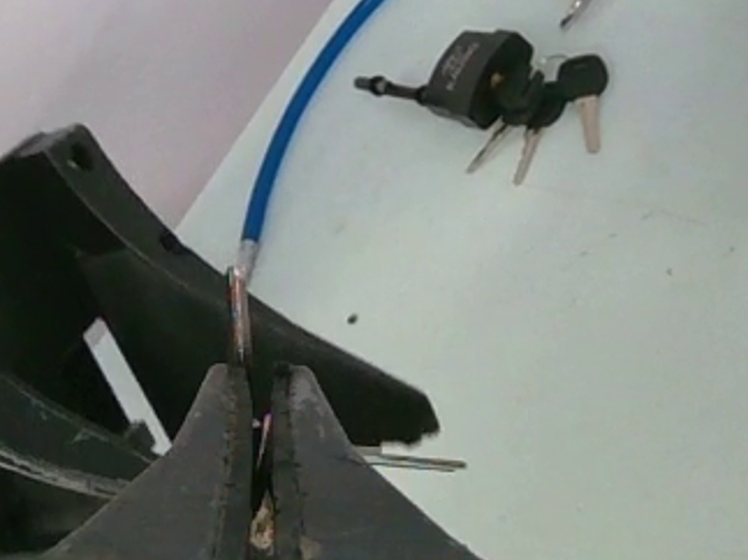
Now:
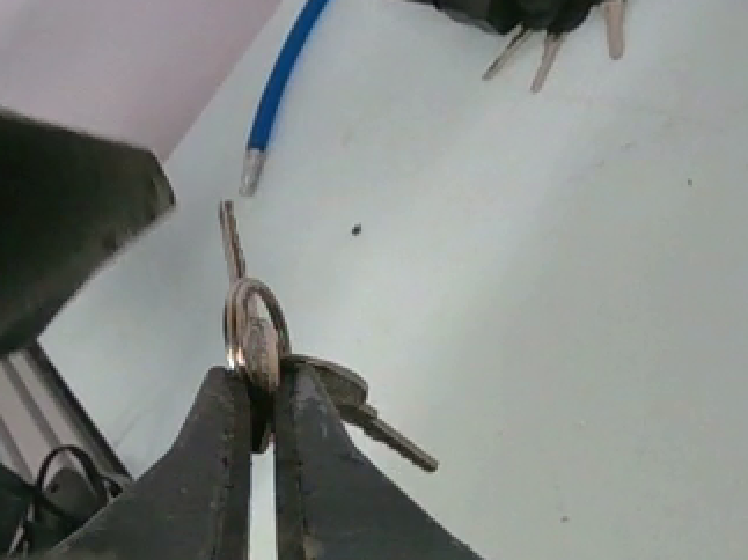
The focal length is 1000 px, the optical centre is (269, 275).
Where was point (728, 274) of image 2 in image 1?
[710, 359]
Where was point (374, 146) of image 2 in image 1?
[365, 237]
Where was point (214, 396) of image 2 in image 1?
on the gripper
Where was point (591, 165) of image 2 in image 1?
[575, 255]
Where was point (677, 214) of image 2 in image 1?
[659, 302]
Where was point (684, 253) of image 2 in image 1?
[668, 340]
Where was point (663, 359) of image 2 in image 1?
[654, 443]
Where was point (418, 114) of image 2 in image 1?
[406, 206]
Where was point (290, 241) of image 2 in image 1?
hidden
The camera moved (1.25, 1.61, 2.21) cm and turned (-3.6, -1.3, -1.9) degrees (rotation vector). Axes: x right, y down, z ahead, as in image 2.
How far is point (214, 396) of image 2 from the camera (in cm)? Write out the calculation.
In image 1: it moves with the camera, so can't triangulate
Depth by eye ≈ 12.8 cm
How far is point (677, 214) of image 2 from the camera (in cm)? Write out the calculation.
In image 1: (659, 302)
Lens distortion: small
Without the rotation = (659, 302) rotated by (3.6, 1.3, 1.9) degrees = (685, 253)
Disparity in y = 253 - 214 = 39 px
Pixels from centre = 253 - 275 = -22 px
Depth = (focal length · move down - pixels from centre · move ahead) / disparity = (1000 · 1.61 - (-22) · 2.21) / 39 = (1610 - (-48.62)) / 39 = 1658.62 / 39 = 42.5 cm
